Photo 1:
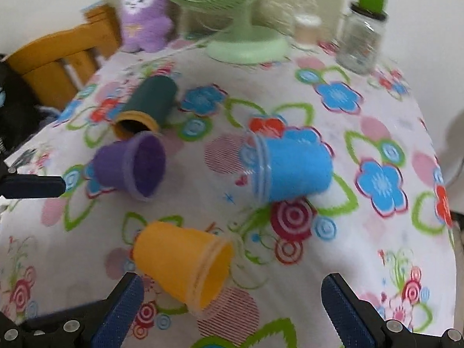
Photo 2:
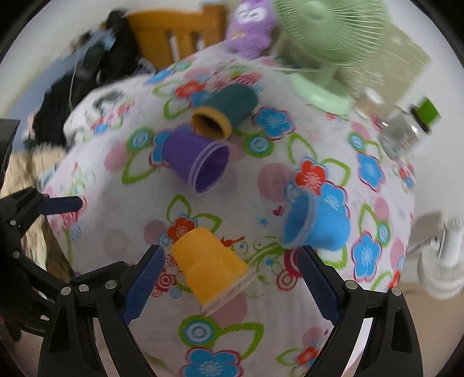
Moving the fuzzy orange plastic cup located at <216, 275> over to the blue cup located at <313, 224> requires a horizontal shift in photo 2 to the right.
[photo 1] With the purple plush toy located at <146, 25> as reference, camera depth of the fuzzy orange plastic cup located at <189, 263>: closer.
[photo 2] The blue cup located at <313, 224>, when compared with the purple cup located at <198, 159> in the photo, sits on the right.
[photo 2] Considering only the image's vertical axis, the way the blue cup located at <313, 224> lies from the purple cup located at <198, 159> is down.
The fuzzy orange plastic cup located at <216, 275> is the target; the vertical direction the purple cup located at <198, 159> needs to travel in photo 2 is down.
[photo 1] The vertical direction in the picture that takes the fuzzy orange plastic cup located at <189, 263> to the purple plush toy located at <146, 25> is up.
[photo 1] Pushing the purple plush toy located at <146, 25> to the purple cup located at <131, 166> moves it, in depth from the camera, closer
